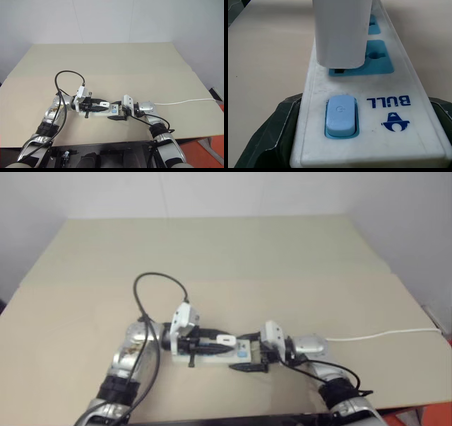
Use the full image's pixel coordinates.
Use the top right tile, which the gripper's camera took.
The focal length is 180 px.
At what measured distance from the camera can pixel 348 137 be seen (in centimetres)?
6.5

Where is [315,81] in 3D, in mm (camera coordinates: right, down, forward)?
(-11, -1, 86)

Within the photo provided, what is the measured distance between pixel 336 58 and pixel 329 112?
0.023 m

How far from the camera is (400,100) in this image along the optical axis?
73mm

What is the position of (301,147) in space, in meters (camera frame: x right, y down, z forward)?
(-0.013, 0.022, 0.063)

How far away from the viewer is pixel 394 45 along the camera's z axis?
0.105 m

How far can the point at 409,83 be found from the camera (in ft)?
0.262

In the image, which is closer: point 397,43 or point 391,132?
point 391,132

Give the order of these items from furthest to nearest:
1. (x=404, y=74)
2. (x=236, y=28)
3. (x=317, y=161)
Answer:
(x=236, y=28) > (x=404, y=74) > (x=317, y=161)

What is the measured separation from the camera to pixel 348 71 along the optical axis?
0.089 metres

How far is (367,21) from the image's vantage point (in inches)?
2.81

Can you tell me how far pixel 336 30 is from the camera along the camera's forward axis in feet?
0.230

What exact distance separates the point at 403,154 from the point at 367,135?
1.3cm

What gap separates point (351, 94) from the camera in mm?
79

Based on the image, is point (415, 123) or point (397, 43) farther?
point (397, 43)

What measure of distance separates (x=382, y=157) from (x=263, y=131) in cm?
4.2

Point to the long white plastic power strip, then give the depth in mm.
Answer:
[375,123], 68 mm
